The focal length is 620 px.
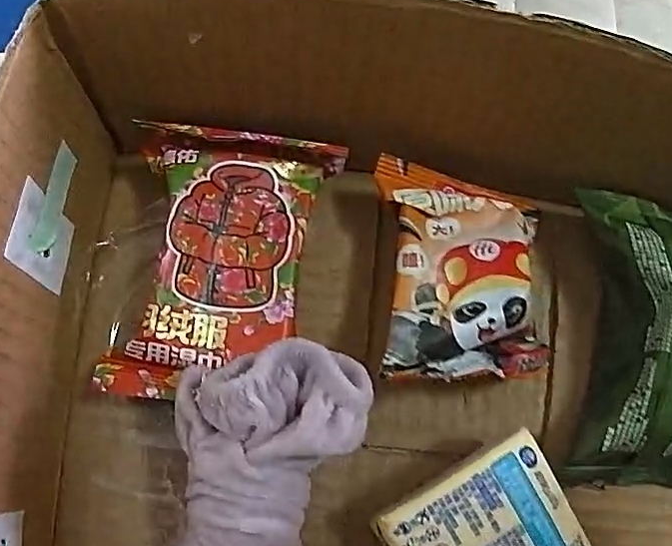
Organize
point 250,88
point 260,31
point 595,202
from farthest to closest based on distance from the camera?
1. point 595,202
2. point 250,88
3. point 260,31

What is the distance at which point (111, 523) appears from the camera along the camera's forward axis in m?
0.216

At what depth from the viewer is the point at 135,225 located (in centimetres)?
25.0

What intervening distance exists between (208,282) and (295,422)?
0.066 metres

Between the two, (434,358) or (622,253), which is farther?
(622,253)

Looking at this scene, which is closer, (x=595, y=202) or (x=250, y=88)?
(x=250, y=88)

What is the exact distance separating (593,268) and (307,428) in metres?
0.159

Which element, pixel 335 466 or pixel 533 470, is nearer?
pixel 533 470

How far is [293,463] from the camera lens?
0.586ft

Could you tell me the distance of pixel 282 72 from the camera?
0.681 ft

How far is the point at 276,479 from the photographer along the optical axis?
17.7cm

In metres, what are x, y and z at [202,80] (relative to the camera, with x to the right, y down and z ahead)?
(-0.046, -0.071, 0.211)

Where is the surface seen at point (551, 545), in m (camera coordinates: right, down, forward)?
(0.077, 0.089, 0.185)

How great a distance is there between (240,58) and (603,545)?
24.1cm

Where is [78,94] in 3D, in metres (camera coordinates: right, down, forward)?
(-0.092, -0.070, 0.206)

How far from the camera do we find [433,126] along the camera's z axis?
0.228m

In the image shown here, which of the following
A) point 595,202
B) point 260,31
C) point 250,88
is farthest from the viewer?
point 595,202

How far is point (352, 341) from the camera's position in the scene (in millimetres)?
246

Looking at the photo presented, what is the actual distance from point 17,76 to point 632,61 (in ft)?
0.640

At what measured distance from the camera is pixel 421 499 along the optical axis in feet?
0.630

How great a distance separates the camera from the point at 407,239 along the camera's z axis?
0.736 ft

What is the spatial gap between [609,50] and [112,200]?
20.1 centimetres

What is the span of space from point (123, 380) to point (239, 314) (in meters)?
0.048
